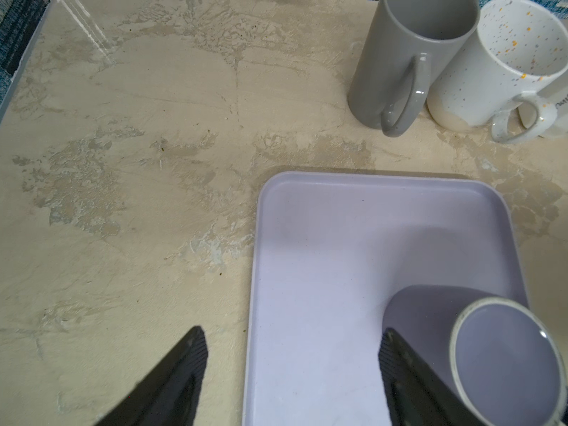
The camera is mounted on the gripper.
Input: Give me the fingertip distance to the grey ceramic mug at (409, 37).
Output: 21.4 cm
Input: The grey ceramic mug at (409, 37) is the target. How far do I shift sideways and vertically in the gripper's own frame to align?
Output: right 9.1 cm, up 11.4 cm
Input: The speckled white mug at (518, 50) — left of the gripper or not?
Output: nope
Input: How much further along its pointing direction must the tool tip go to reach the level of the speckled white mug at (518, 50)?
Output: 23.2 cm
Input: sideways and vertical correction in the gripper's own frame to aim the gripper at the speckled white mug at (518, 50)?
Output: right 24.2 cm, up 11.2 cm
